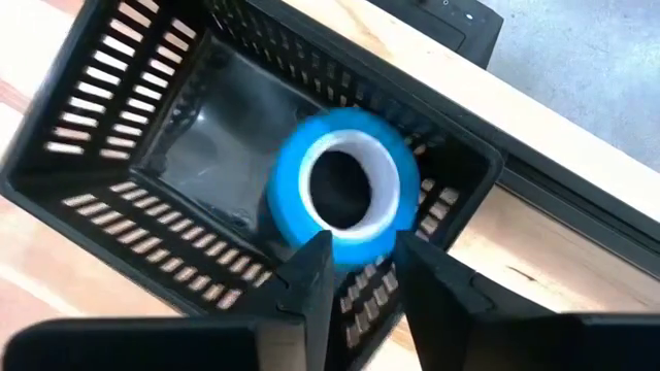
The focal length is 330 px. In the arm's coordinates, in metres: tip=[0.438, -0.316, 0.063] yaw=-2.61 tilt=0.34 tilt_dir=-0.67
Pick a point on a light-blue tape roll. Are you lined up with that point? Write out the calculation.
Light-blue tape roll: pixel (345, 188)
Going straight down, the gripper lands at: (371, 224)
Error right in the picture ≈ -0.013 m
Error up in the picture ≈ 0.016 m
Picture right, in the arm's axes = (cos(yaw), sin(yaw)) = (cos(-2.61), sin(-2.61)) = (-0.862, -0.507)
Picture up, in the arm's axes = (-sin(yaw), cos(yaw)) = (0.507, -0.862)
Move = error right × picture right + error up × picture up = -0.013 × (-0.862, -0.507) + 0.016 × (0.507, -0.862) = (0.019, -0.007) m
Goal = tip + move = (0.438, -0.316) + (0.019, -0.007) = (0.457, -0.323) m
Length of the move = √(0.019² + (-0.007)²) = 0.02025 m
Lined up (within 0.02 m)? 0.02025 ≥ 0.02, so no
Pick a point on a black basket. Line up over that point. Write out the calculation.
Black basket: pixel (134, 196)
Going straight down, the gripper lands at: (371, 224)
Error right in the picture ≈ -0.111 m
Error up in the picture ≈ 0.012 m
Picture right, in the arm's axes = (cos(yaw), sin(yaw)) = (cos(-2.61), sin(-2.61)) = (-0.862, -0.507)
Picture up, in the arm's axes = (-sin(yaw), cos(yaw)) = (0.507, -0.862)
Move = error right × picture right + error up × picture up = -0.111 × (-0.862, -0.507) + 0.012 × (0.507, -0.862) = (0.102, 0.046) m
Goal = tip + move = (0.438, -0.316) + (0.102, 0.046) = (0.540, -0.270) m
Length of the move = √(0.102² + 0.046²) = 0.112 m
Already lined up (within 0.02 m)? 0.112 ≥ 0.02, so no
